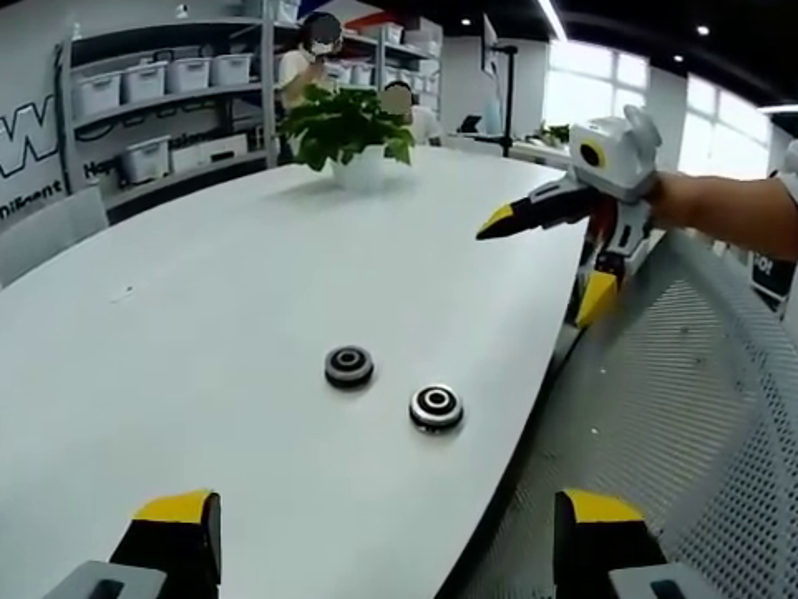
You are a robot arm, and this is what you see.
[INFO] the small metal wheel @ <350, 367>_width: 0.042 m
